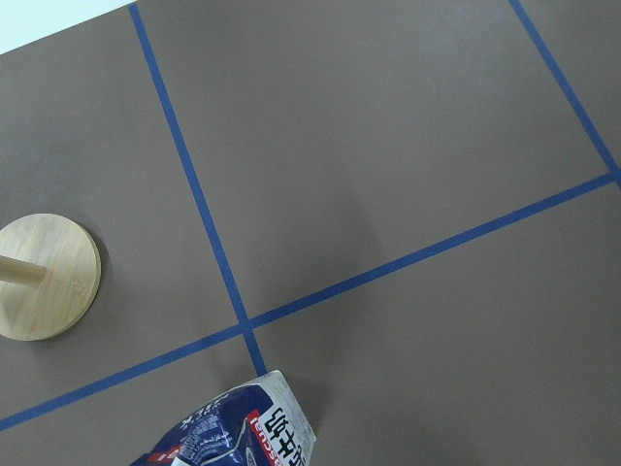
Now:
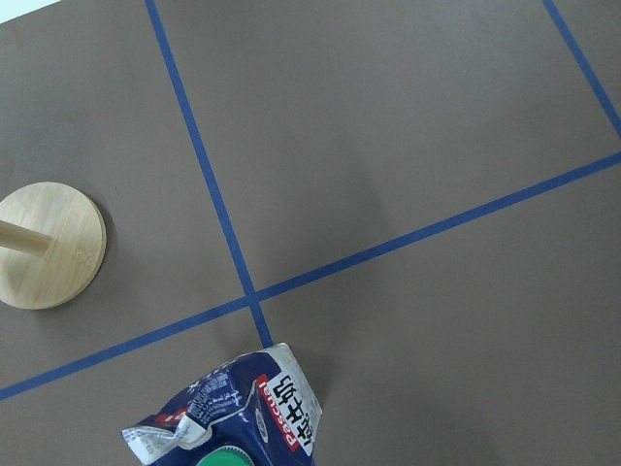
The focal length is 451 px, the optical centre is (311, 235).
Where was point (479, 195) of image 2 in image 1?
[467, 219]
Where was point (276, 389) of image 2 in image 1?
[267, 424]
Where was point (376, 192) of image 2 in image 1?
[367, 218]
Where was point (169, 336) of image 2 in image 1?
[164, 365]
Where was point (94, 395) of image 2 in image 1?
[90, 425]
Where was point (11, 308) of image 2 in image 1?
[7, 340]
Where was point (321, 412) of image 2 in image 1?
[315, 439]
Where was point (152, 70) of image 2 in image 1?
[145, 101]
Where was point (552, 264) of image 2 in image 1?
[540, 287]
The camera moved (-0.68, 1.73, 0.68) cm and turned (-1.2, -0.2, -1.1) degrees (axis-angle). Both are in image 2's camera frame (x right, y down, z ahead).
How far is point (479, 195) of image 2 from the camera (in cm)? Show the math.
Match in image 1: (467, 219)
Lens distortion: small
Without the rotation = (467, 219) rotated by (1.2, 0.2, 1.1) degrees = (469, 213)
Shift in y = 213 - 195 = 18 px
Pixels from centre = 213 - 235 = -22 px
Depth = (focal length × move down - pixels from centre × move ahead) / shift = (451 × 1.73 - (-22) × 0.68) / 18 = (780.23 - (-14.96)) / 18 = 795.19 / 18 = 44.2 cm
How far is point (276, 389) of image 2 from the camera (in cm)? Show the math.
Match in image 1: (267, 424)
Lens distortion: small
Without the rotation = (267, 424) rotated by (1.2, 0.2, 1.1) degrees = (265, 412)
Shift in y = 412 - 389 = 23 px
Pixels from centre = 412 - 235 = 177 px
Depth = (focal length × move down - pixels from centre × move ahead) / shift = (451 × 1.73 - 177 × 0.68) / 23 = (780.23 - 120.36) / 23 = 659.87 / 23 = 28.7 cm
